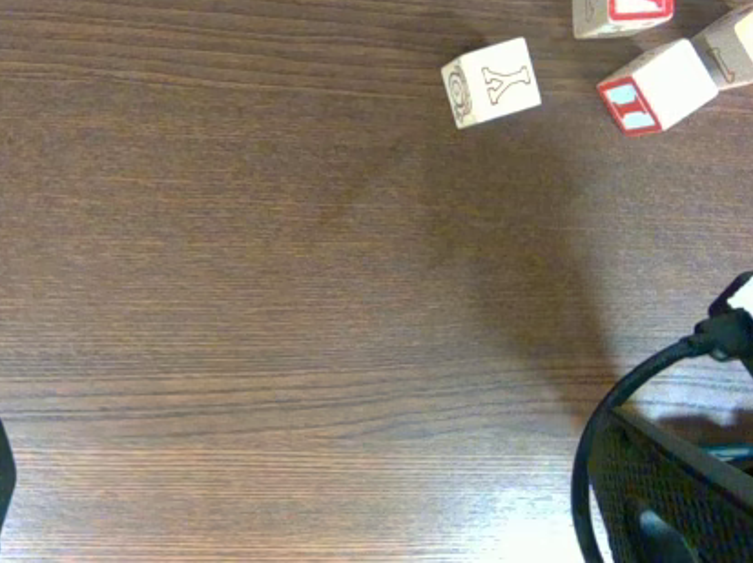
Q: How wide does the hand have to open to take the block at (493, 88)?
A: Maybe 3.7 centimeters.
